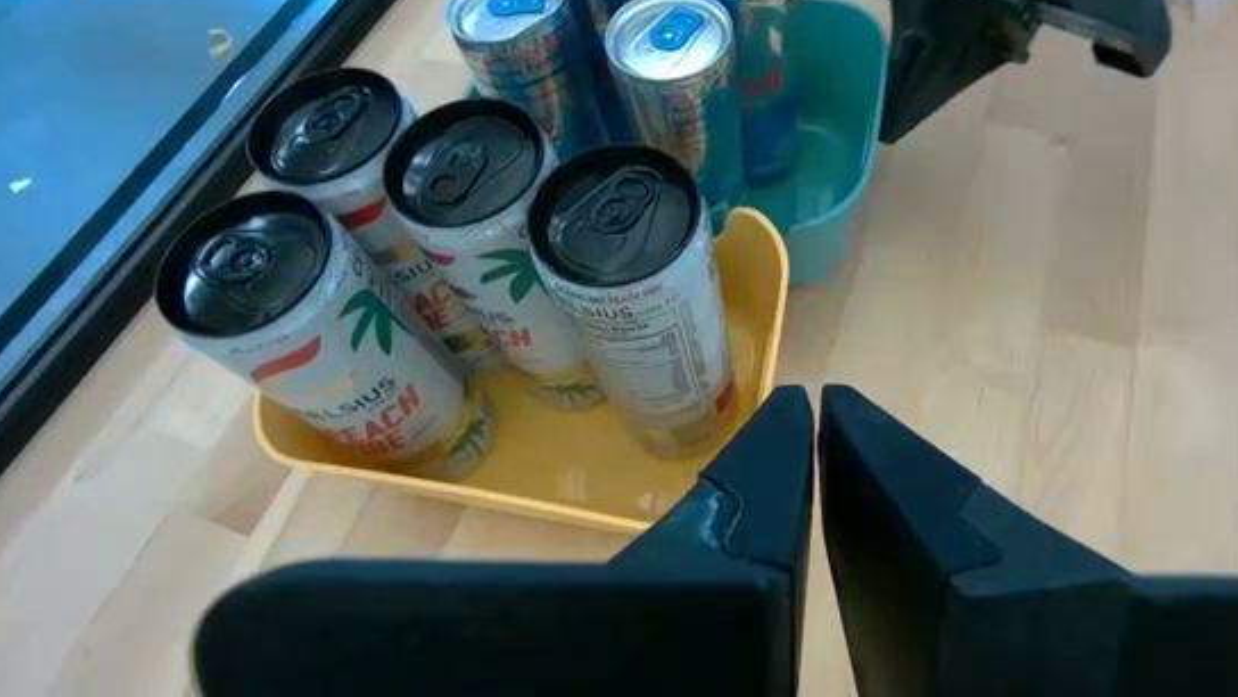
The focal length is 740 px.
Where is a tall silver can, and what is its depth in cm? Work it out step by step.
Location: (667, 35)
Edges: (629, 112), (735, 104)
Size in pixels = √((735 − 629)² + (112 − 104)²) = 106 px
Physical size ≈ 4.5 cm
Depth = focal length × physical size / size in pixels = 740 × 4.5 / 106 = 31.4 cm
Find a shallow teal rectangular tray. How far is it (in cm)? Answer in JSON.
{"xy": [836, 35], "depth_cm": 39.0}
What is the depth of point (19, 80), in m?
1.864
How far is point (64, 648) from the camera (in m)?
0.331
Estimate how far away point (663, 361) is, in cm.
25.3
